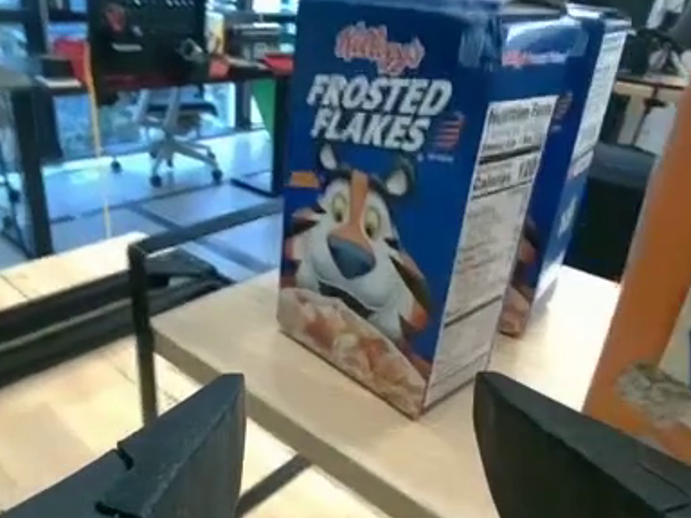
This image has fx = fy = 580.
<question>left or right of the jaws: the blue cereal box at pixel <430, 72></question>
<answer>Right</answer>
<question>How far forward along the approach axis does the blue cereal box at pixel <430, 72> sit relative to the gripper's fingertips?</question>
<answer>68 mm</answer>
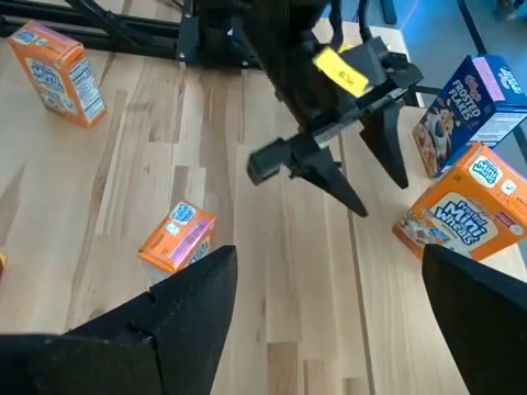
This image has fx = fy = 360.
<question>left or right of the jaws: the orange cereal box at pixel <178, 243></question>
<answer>Left</answer>
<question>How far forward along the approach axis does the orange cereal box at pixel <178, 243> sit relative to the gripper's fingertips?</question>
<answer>210 mm</answer>
